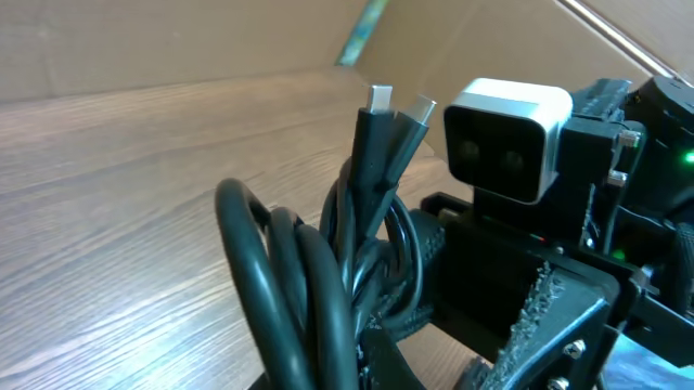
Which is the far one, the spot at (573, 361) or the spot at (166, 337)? The spot at (166, 337) is the more distant one.
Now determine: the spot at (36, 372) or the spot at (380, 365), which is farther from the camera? I think the spot at (36, 372).
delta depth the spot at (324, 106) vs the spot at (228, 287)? The gap is 37.2 cm.
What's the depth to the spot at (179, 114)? That's 64.8 cm.
